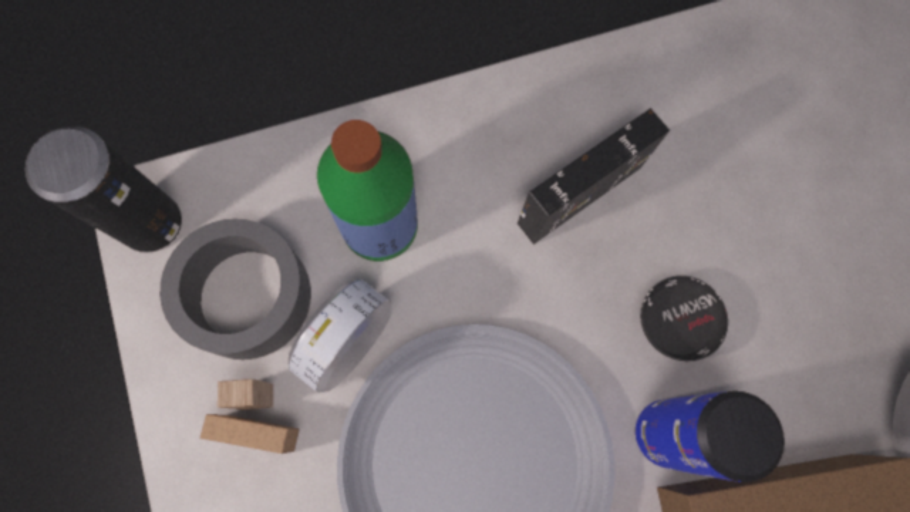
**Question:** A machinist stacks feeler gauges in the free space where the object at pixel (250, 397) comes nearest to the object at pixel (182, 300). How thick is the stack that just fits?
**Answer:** 0.8 in.

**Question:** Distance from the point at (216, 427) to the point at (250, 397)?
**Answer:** 1.5 in.

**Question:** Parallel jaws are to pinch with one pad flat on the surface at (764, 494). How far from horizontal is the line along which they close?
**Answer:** 90°.

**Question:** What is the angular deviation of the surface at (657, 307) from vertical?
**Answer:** 90°.

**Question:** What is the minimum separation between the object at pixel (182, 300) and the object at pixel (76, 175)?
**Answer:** 1.1 in.

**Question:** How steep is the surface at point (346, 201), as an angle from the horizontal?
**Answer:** 59°.

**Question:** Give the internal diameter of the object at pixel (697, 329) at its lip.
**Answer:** 2.7 in.

